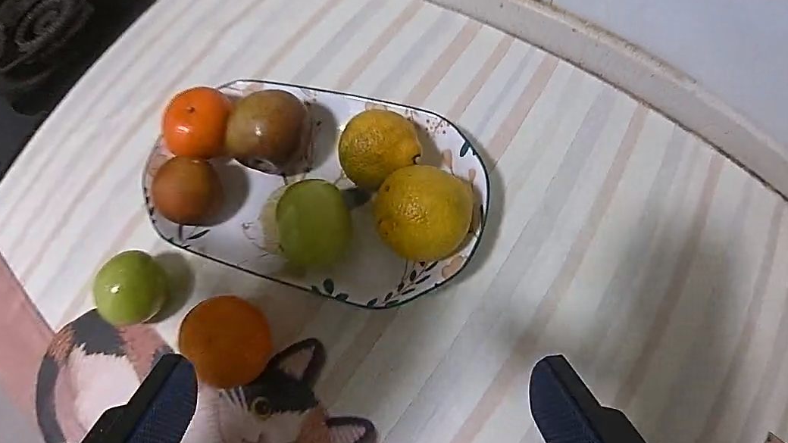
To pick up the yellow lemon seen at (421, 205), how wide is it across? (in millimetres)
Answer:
about 61mm
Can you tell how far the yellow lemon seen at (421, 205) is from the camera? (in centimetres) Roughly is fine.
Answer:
about 28cm
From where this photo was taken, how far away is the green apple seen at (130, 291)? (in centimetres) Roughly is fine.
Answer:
about 31cm
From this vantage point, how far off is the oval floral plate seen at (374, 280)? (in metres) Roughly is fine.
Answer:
about 0.32m
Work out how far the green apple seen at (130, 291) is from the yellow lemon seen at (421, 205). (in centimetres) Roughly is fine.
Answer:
about 21cm
